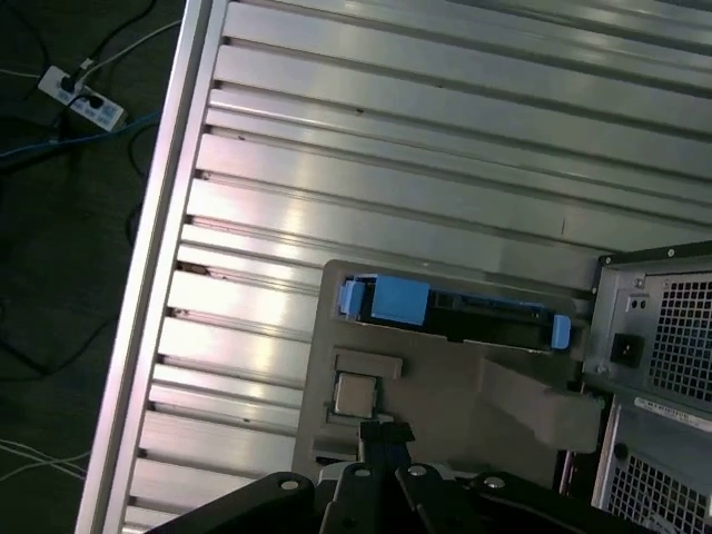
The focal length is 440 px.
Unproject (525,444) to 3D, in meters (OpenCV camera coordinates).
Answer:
(0.144, 0.144, 0.366)

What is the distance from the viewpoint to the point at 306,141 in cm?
38.3

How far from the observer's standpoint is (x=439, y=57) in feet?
1.271

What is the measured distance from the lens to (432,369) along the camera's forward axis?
366mm

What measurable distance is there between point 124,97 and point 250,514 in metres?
1.381

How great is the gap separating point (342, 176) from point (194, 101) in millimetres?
143

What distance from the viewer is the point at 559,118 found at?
1.271ft

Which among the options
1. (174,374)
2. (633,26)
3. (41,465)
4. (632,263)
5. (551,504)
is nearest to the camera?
(551,504)

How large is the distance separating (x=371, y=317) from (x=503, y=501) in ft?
0.401

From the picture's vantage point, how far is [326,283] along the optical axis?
1.204ft

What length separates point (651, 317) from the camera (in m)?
0.322

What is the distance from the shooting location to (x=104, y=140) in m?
1.203

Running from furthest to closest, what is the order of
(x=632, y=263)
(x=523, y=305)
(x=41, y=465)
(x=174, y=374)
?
(x=41, y=465), (x=174, y=374), (x=632, y=263), (x=523, y=305)

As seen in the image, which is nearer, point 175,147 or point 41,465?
point 175,147

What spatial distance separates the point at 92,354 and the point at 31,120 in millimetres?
657

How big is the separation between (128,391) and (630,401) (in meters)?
0.389

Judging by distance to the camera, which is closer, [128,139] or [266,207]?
[266,207]

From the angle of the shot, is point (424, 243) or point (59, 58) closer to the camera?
point (424, 243)

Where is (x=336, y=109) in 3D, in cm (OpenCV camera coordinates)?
(-1.5, -14.2, 38.6)

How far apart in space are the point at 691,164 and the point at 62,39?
1477 mm

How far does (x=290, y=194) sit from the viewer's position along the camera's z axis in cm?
38.2

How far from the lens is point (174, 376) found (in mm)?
370

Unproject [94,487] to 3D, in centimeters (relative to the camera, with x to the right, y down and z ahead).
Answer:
(-21.5, 17.9, 36.1)
